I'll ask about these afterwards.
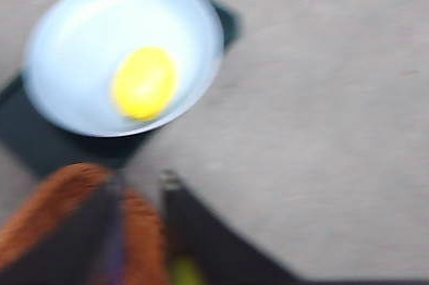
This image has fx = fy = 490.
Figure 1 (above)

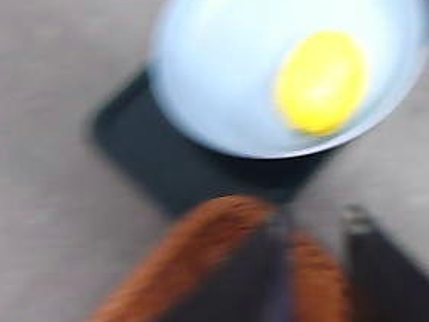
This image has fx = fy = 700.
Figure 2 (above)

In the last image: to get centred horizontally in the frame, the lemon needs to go left.
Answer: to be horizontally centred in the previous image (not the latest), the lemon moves right.
